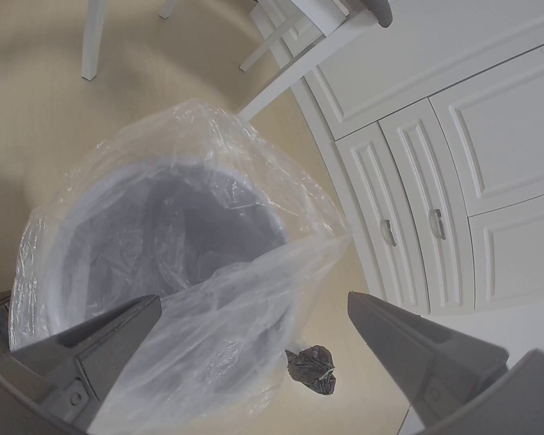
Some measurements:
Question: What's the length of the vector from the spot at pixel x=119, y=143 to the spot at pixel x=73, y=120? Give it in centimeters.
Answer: 10.7 cm

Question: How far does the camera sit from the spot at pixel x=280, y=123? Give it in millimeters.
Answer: 669 mm

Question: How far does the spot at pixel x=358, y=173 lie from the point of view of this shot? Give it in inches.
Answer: 28.7 in

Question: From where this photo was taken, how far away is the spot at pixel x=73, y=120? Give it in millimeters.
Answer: 245 mm

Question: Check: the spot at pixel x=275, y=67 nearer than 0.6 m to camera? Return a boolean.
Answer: false

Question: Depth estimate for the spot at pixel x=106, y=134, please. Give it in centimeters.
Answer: 29.2 cm

